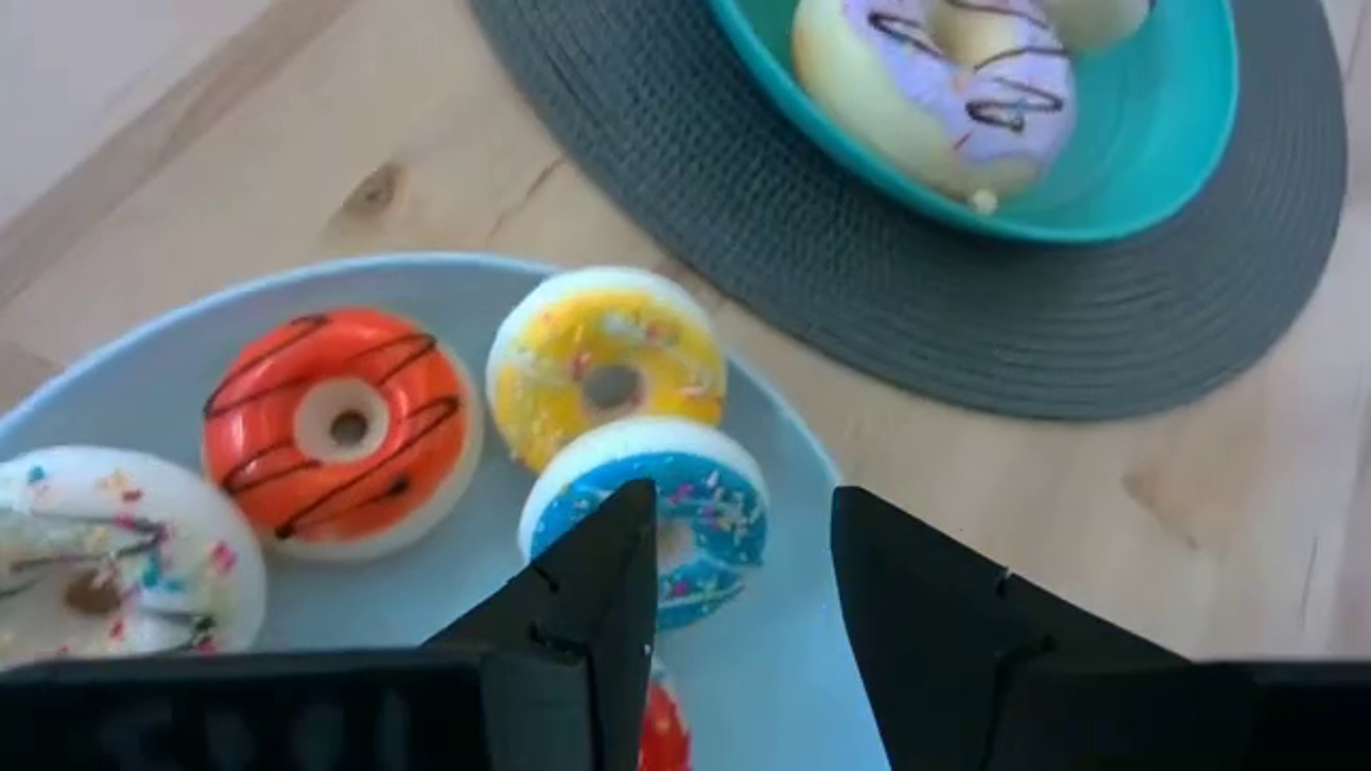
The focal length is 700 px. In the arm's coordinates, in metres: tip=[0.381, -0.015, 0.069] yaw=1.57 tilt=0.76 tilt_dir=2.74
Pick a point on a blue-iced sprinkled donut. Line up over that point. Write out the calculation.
Blue-iced sprinkled donut: at (680, 510)
Where the gripper would land: (711, 529)
Error right in the picture ~ -0.006 m
Error up in the picture ~ 0.004 m
Picture right, in the arm's axes = (cos(yaw), sin(yaw)) = (cos(1.57), sin(1.57)) = (0.001, 1.000)
Picture up, in the arm's axes = (-sin(yaw), cos(yaw)) = (-1.000, 0.001)
Move = error right * picture right + error up * picture up = -0.006 * (0.001, 1.000) + 0.004 * (-1.000, 0.001) = (-0.004, -0.006) m
Target = tip + move = (0.381, -0.015) + (-0.004, -0.006) = (0.377, -0.021) m
Length of the move = sqrt((-0.004)**2 + (-0.006)**2) = 0.007 m
Lined up before moving (within 0.02 m)? 0.007 < 0.02, so yes
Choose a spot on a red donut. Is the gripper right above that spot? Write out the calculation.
Red donut: at (660, 731)
Where the gripper would land: (711, 529)
Error right in the picture ~ -0.004 m
Error up in the picture ~ -0.035 m
Picture right, in the arm's axes = (cos(yaw), sin(yaw)) = (cos(1.57), sin(1.57)) = (0.001, 1.000)
Picture up, in the arm's axes = (-sin(yaw), cos(yaw)) = (-1.000, 0.001)
Move = error right * picture right + error up * picture up = -0.004 * (0.001, 1.000) + (-0.035) * (-1.000, 0.001) = (0.035, -0.004) m
Target = tip + move = (0.381, -0.015) + (0.035, -0.004) = (0.416, -0.019) m
Length of the move = sqrt(0.035**2 + (-0.004)**2) = 0.035 m
Lined up (within 0.02 m)? 0.035 >= 0.02, so no
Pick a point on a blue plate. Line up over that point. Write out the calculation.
Blue plate: at (129, 373)
Where the gripper would land: (711, 529)
Error right in the picture ~ -0.105 m
Error up in the picture ~ 0.028 m
Picture right, in the arm's axes = (cos(yaw), sin(yaw)) = (cos(1.57), sin(1.57)) = (0.001, 1.000)
Picture up, in the arm's axes = (-sin(yaw), cos(yaw)) = (-1.000, 0.001)
Move = error right * picture right + error up * picture up = -0.105 * (0.001, 1.000) + 0.028 * (-1.000, 0.001) = (-0.028, -0.105) m
Target = tip + move = (0.381, -0.015) + (-0.028, -0.105) = (0.353, -0.120) m
Length of the move = sqrt((-0.028)**2 + (-0.105)**2) = 0.109 m
Lined up before moving (within 0.02 m)? 0.109 >= 0.02, so no
